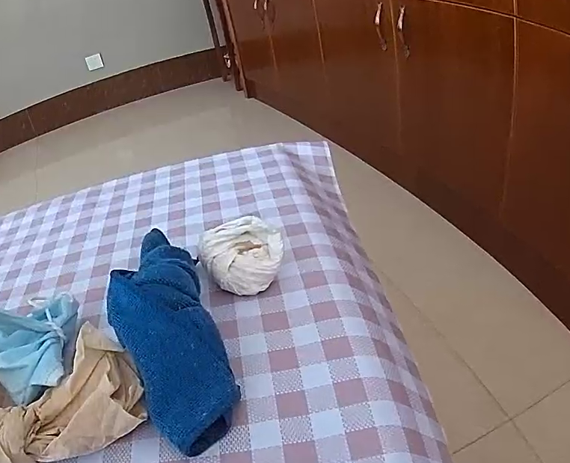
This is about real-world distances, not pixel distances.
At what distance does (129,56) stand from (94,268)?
94.32 inches

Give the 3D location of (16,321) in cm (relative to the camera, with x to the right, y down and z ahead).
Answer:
(-14.8, 4.5, 22.1)

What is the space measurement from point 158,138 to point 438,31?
1325mm

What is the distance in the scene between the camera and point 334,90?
146.7cm

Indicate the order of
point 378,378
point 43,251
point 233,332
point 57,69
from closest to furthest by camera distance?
point 378,378
point 233,332
point 43,251
point 57,69

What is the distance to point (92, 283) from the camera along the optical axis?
30.8 cm

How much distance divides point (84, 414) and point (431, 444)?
6.58 inches

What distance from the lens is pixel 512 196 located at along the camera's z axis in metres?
0.907

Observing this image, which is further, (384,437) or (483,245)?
(483,245)

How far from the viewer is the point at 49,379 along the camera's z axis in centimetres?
20.3

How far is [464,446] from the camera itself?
0.640 meters

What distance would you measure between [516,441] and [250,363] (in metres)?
0.628

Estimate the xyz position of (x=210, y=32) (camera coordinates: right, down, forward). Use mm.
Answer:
(-345, -1144, 2417)

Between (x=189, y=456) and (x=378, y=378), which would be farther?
(x=378, y=378)

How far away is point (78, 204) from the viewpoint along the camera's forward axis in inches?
16.67

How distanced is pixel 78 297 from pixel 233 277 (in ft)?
0.383

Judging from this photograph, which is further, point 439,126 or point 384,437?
point 439,126

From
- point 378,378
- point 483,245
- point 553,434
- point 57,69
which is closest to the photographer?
point 378,378

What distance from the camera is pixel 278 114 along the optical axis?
1.951 metres

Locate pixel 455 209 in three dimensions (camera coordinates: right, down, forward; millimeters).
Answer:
(431, -75, 1115)

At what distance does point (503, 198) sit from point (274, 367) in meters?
0.876

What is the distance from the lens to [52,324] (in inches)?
9.44

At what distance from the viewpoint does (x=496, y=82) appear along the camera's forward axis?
2.745 ft
